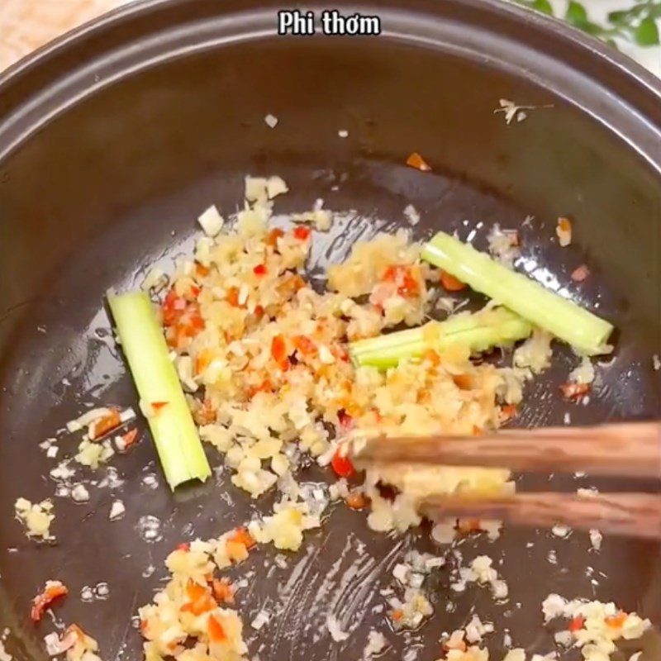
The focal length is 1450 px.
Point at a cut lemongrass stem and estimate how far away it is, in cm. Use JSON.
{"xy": [159, 388], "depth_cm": 39.2}
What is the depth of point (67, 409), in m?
0.397
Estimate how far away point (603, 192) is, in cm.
39.1
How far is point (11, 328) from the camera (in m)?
0.397
